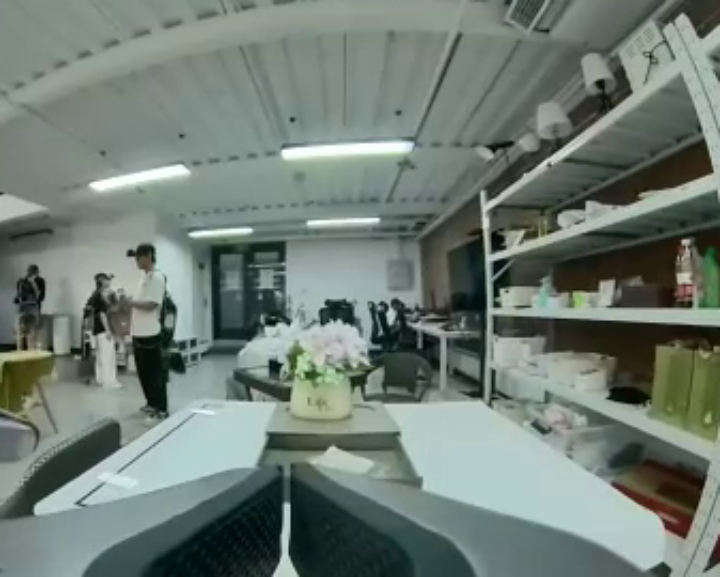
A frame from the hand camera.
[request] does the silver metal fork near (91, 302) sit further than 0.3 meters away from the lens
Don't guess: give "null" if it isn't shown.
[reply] null
